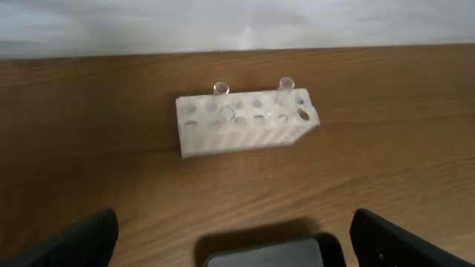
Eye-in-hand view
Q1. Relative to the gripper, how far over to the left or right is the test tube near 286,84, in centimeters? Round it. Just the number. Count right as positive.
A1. 5

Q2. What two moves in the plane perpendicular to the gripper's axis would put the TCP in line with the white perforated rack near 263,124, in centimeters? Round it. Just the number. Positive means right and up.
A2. [3, -5]

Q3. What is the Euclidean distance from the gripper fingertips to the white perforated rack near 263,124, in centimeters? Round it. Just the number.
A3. 22

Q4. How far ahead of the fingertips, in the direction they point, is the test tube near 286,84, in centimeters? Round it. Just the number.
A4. 23

